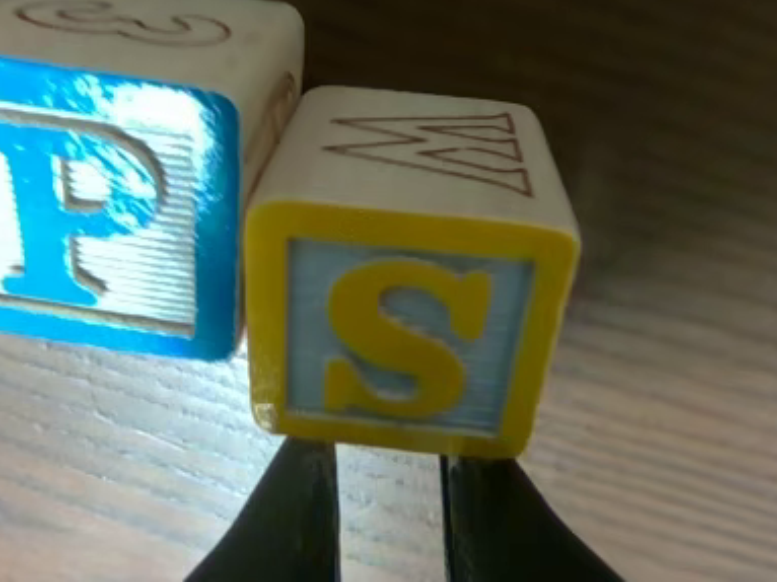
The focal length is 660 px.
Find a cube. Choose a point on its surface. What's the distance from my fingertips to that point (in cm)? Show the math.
Where the fingertips would meet: at (369, 455), depth ~ 9.5 cm
Cube: at (414, 238), depth ~ 5.8 cm
Ahead = object depth - fingertip depth = 5.8 - 9.5 = -3.7 cm
Right of the fingertips ~ 0.4 cm
Down from the fingertips ~ -3.3 cm
Straight-line distance = sqrt(ahead**2 + right**2 + down**2) = sqrt((-3.7)**2 + 0.4**2 + (-3.3)**2) = 5.0 cm
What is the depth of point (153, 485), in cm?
12.6
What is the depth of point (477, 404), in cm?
6.6
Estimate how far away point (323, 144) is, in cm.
6.7
